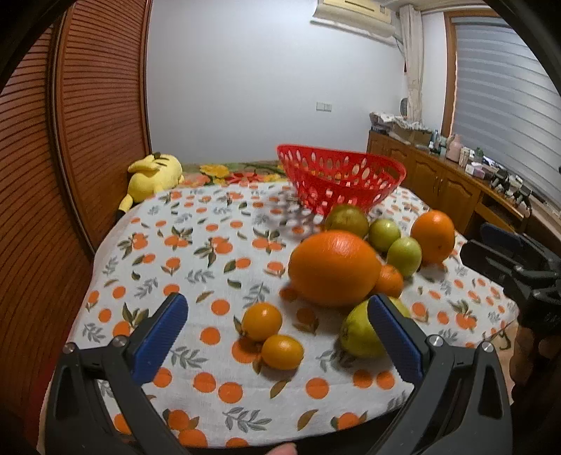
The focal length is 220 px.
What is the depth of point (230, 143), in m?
2.061
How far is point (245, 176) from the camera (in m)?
1.286
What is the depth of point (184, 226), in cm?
33.6
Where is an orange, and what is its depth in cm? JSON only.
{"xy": [333, 269], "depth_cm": 18.4}
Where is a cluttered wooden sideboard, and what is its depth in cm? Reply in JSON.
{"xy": [451, 185], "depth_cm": 117.2}
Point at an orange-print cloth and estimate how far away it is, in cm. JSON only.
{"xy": [219, 245], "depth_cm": 30.3}
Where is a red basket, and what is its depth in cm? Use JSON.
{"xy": [336, 183], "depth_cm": 29.3}
